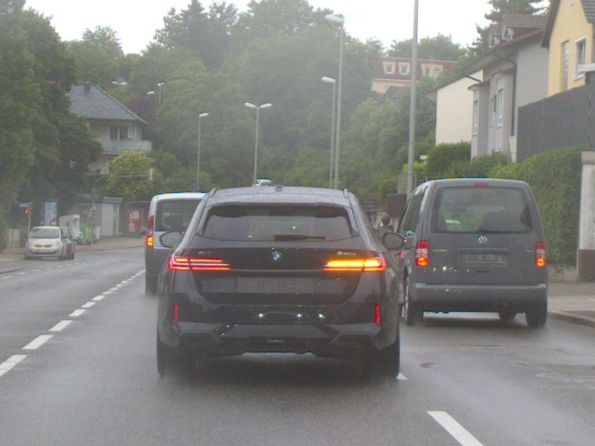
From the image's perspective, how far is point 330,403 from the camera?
1685cm

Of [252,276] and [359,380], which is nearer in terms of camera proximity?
[252,276]

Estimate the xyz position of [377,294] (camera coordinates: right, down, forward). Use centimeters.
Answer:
(58, 52, 1721)

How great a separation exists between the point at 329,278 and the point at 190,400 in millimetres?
1342

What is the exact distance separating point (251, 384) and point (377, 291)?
115 cm

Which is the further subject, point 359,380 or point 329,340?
point 359,380

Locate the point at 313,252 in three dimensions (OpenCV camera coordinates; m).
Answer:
(0.11, 0.21, 17.20)

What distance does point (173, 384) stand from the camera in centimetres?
1729

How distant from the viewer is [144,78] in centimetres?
1728

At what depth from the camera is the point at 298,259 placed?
17150 mm

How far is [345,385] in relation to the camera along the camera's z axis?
17290 millimetres

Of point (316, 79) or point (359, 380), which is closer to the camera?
point (316, 79)

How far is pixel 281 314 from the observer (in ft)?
55.4

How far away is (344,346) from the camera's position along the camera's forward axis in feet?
56.1

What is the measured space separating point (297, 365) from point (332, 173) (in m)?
1.42

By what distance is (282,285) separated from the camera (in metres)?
17.2

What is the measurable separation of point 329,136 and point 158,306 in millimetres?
1754

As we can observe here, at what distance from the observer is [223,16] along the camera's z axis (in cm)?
1716

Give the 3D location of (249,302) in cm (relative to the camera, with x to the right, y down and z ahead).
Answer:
(-35, 58, 1722)

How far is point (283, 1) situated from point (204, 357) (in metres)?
2.65

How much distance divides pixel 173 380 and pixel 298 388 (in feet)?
3.03
